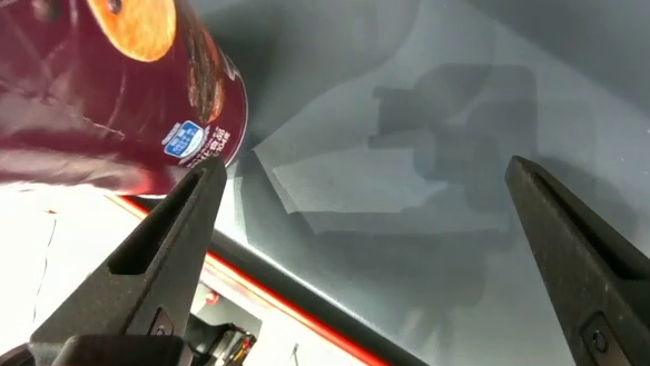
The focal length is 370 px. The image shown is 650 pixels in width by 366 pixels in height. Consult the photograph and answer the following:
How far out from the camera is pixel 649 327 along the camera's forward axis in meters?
0.064

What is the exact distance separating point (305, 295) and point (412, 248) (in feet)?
0.147

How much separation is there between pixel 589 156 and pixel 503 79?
47 millimetres

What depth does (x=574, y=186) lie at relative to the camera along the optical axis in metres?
0.145

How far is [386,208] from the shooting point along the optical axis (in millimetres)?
142

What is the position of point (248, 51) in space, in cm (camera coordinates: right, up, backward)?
(-3.0, 5.2, -14.6)

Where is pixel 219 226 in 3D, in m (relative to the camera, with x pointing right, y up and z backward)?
(-0.041, -0.017, -0.143)

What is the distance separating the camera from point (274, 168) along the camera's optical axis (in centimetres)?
14.2

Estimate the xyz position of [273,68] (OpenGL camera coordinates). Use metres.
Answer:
(-0.021, 0.045, -0.145)

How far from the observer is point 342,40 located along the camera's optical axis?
0.482ft

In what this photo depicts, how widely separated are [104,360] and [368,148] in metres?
0.107

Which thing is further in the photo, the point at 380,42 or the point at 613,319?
the point at 380,42

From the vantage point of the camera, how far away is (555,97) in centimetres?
14.8

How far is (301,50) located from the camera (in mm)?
146

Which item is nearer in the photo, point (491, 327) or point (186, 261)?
point (186, 261)

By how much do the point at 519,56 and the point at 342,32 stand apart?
0.243 feet

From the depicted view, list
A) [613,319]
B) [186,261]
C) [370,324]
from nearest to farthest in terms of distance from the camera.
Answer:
1. [613,319]
2. [186,261]
3. [370,324]

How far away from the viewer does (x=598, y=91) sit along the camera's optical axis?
0.489 ft

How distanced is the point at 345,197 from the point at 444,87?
60 mm

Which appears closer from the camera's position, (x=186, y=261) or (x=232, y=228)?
(x=186, y=261)

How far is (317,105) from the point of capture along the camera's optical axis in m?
0.144

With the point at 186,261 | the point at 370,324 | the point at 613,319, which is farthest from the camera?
the point at 370,324

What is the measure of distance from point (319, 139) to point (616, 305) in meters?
0.102
